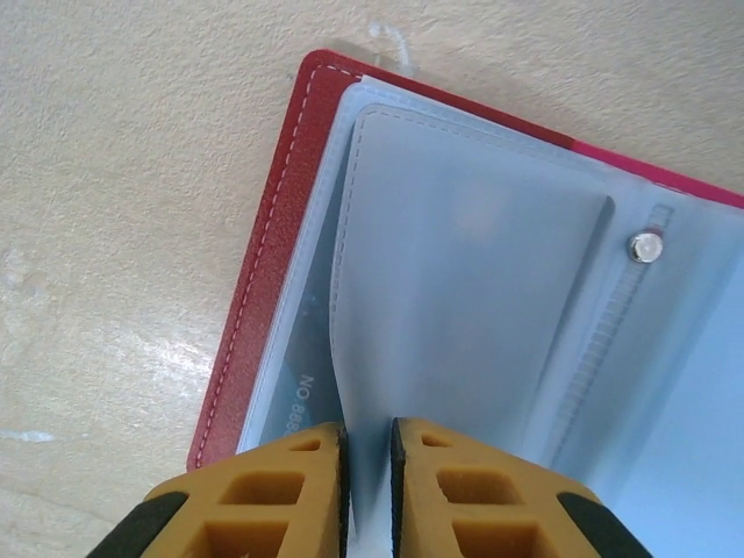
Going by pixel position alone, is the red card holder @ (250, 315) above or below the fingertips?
above
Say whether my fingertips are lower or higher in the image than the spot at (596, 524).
higher
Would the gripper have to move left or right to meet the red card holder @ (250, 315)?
left
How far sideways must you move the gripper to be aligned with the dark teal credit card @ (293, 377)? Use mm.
left by 18 mm
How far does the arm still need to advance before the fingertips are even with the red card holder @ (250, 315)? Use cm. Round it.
2 cm
